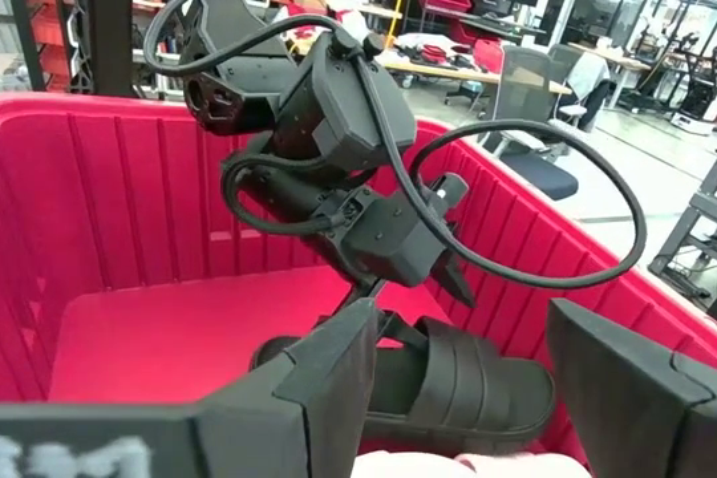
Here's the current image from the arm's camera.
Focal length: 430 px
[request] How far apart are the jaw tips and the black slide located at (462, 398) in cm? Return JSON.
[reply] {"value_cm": 23.7}
